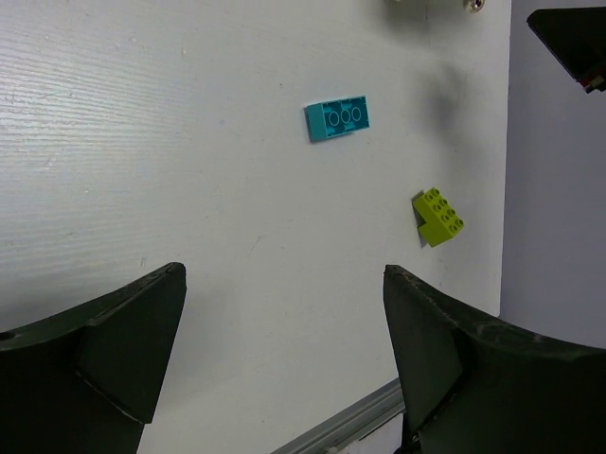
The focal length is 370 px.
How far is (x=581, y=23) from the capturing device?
33.8cm

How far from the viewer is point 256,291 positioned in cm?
32.6

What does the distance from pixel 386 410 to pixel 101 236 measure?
1.329 feet

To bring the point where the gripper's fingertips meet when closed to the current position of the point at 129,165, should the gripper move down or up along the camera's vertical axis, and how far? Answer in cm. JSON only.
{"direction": "up", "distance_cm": 6.0}

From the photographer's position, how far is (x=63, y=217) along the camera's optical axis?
226mm

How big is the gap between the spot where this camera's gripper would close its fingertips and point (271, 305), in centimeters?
19.7

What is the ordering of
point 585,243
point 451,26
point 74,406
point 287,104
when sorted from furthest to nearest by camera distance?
point 585,243, point 451,26, point 287,104, point 74,406

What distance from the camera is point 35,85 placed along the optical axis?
21.2cm

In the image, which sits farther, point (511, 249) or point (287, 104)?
point (511, 249)

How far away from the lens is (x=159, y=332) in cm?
12.3

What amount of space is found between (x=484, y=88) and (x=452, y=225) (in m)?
0.278

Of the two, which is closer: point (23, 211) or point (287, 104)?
point (23, 211)

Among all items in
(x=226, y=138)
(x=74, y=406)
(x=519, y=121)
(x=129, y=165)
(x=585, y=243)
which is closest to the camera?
(x=74, y=406)

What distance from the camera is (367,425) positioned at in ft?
1.472

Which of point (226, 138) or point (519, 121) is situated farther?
point (519, 121)

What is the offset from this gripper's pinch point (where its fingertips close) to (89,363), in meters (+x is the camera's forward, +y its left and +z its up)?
(-0.068, 0.041, -0.013)

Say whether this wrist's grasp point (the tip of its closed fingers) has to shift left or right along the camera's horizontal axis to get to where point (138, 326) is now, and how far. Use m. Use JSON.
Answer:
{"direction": "left", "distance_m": 0.040}

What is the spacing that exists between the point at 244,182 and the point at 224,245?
0.055 meters

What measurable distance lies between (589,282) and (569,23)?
19.00 inches

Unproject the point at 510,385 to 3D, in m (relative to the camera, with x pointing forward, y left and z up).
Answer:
(0.060, -0.035, -0.025)

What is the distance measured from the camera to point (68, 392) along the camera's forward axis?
0.075m

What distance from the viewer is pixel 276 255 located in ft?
1.107

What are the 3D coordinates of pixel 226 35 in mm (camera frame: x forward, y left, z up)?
(288, 54, 152)

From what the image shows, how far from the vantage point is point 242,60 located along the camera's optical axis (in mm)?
299

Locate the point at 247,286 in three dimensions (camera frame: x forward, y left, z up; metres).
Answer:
(0.319, 0.041, -0.048)

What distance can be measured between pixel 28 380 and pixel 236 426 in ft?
0.977

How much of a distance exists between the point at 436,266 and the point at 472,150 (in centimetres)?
19.8
